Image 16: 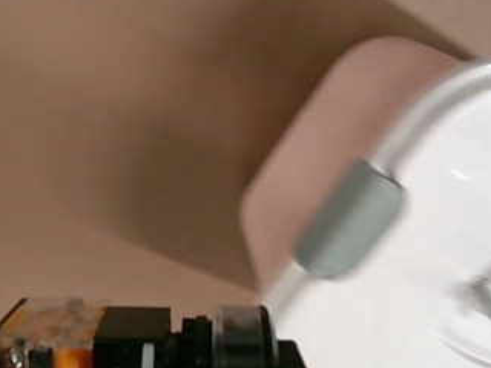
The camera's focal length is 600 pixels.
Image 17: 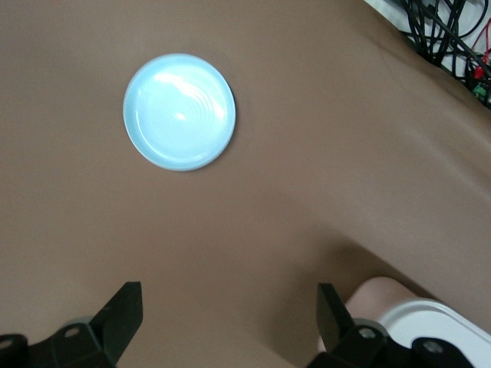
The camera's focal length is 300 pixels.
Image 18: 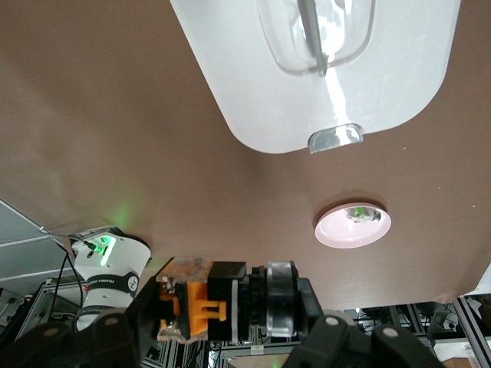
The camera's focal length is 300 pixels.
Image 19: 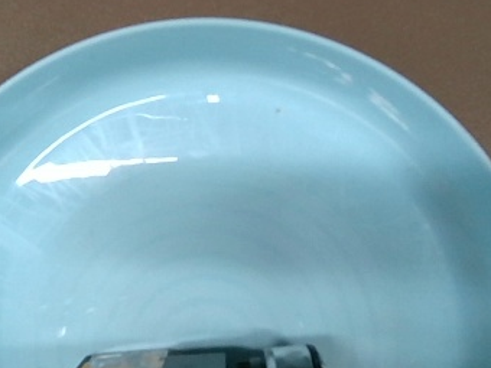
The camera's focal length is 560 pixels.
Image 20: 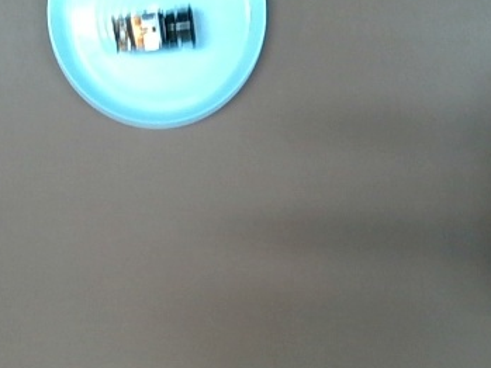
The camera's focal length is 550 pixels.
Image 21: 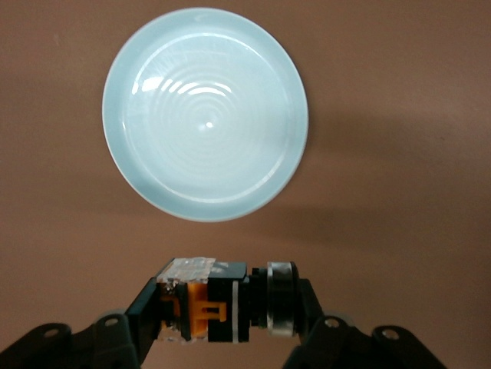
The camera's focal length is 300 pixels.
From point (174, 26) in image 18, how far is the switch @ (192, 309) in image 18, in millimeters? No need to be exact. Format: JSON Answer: {"result_mm": 401}
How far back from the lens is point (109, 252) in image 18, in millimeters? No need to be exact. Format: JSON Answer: {"result_mm": 775}
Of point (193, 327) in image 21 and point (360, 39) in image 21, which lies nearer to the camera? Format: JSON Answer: {"result": "point (193, 327) in image 21"}
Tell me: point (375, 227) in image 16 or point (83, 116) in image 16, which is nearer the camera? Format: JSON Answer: {"result": "point (375, 227) in image 16"}
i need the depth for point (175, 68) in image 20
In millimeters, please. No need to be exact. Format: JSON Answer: {"result_mm": 479}
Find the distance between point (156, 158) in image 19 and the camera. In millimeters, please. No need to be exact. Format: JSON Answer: {"result_mm": 158}
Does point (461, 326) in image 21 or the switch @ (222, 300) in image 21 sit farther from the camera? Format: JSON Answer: {"result": "point (461, 326) in image 21"}
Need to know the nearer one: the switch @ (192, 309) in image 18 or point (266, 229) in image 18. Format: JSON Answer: {"result": "switch @ (192, 309) in image 18"}
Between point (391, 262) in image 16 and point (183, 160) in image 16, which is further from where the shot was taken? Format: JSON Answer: {"result": "point (183, 160) in image 16"}
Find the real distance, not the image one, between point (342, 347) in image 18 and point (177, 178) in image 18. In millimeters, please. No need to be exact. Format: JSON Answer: {"result_mm": 574}
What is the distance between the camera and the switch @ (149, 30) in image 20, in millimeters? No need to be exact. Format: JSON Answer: {"result_mm": 441}
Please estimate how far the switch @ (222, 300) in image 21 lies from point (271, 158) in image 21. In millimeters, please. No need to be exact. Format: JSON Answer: {"result_mm": 172}
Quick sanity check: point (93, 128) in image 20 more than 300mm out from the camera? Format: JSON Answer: {"result": true}
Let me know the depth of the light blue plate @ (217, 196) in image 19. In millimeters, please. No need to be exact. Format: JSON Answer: {"result_mm": 159}
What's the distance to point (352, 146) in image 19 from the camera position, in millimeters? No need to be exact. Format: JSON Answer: {"result_mm": 159}
